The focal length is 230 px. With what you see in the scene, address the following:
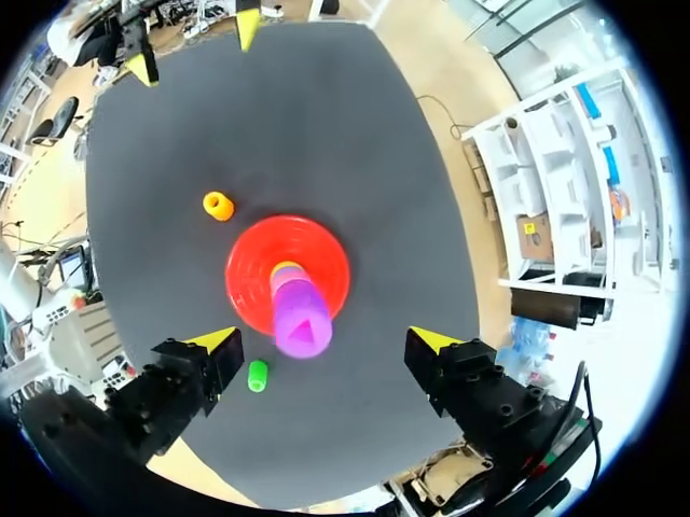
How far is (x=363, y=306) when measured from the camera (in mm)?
346

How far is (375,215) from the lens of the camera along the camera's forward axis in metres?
0.349

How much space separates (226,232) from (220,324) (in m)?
0.136

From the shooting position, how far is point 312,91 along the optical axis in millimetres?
322

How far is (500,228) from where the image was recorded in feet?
4.420

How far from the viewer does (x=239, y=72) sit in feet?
0.951

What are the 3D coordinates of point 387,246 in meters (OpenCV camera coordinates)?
(0.088, -0.008, 0.353)

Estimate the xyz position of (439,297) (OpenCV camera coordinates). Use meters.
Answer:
(0.197, 0.085, 0.379)

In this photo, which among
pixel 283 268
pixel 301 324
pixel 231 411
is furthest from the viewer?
pixel 231 411

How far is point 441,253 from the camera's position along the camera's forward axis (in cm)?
37.9

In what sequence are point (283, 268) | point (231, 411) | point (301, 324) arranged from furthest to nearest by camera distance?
point (231, 411), point (283, 268), point (301, 324)

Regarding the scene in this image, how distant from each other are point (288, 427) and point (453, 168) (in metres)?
1.536

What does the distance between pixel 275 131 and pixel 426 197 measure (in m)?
0.275

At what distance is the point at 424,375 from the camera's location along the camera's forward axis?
3.13 inches

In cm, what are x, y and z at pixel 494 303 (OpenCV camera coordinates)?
(120.0, 38.3, 134.2)

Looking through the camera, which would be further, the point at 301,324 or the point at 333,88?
the point at 333,88

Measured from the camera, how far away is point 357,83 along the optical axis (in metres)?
0.341

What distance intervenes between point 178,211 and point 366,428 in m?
0.512

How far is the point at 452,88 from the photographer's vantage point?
128.7cm

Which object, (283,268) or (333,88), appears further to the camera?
(333,88)

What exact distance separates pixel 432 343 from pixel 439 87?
1907 mm

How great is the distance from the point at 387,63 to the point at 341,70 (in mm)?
123
